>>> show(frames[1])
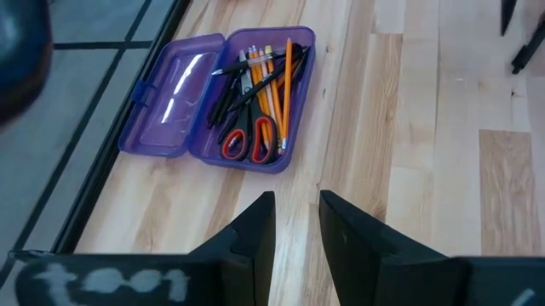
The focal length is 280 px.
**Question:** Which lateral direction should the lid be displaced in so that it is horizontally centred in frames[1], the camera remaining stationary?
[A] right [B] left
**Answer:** A

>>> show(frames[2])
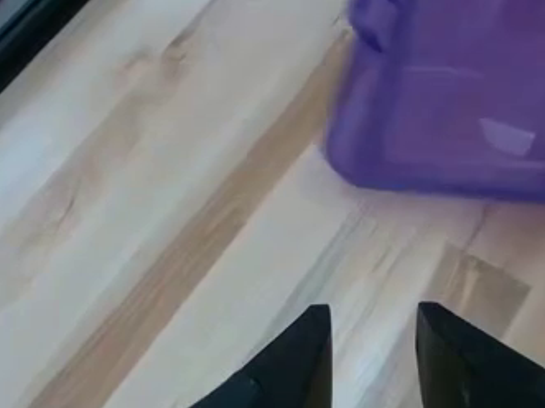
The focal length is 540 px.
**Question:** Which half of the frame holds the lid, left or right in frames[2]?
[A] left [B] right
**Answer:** B

